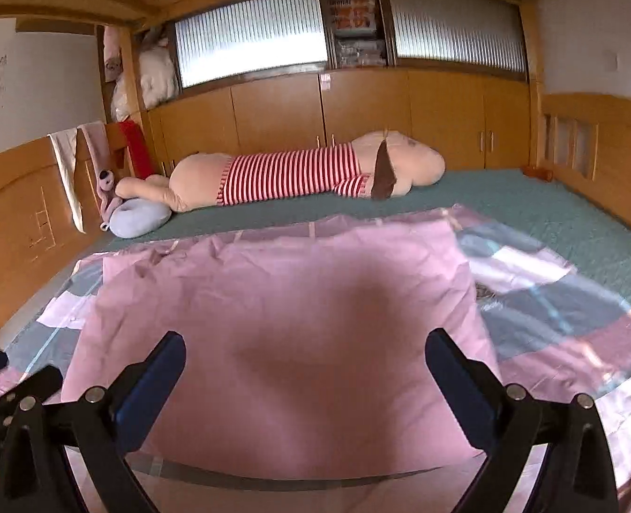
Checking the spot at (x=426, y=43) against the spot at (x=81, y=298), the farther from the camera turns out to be the spot at (x=426, y=43).
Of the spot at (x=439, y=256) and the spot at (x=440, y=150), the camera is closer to the spot at (x=439, y=256).
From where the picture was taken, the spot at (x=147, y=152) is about 117 centimeters away.
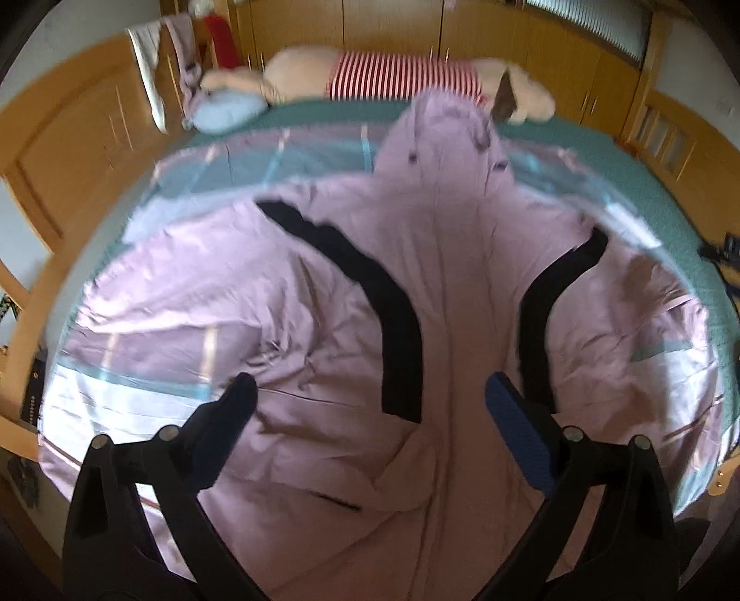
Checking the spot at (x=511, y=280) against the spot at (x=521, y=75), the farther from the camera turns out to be the spot at (x=521, y=75).
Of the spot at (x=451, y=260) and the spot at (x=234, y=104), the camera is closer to the spot at (x=451, y=260).
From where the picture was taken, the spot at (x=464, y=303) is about 35 centimeters away.
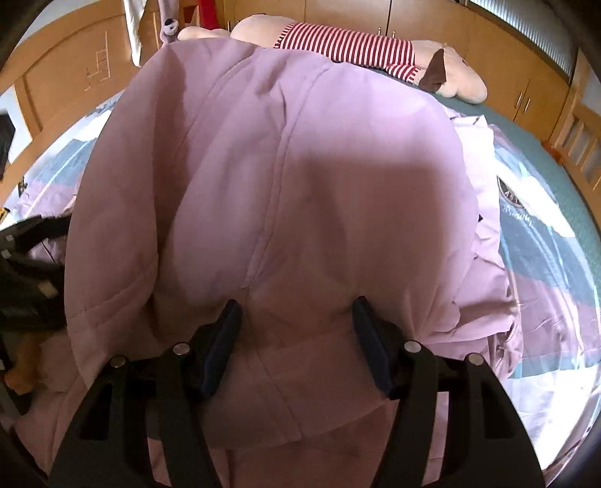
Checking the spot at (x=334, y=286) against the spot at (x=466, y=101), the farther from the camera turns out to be the spot at (x=466, y=101).
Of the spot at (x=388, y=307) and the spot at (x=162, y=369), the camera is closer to the spot at (x=162, y=369).
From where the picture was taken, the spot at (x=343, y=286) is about 11 centimeters away.
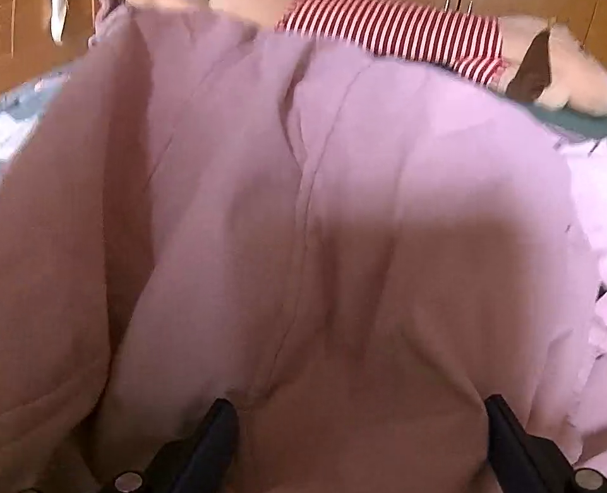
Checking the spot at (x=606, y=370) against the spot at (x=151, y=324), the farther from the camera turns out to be the spot at (x=606, y=370).
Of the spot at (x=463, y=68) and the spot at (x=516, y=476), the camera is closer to the spot at (x=516, y=476).
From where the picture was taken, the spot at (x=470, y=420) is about 9 centimeters away.
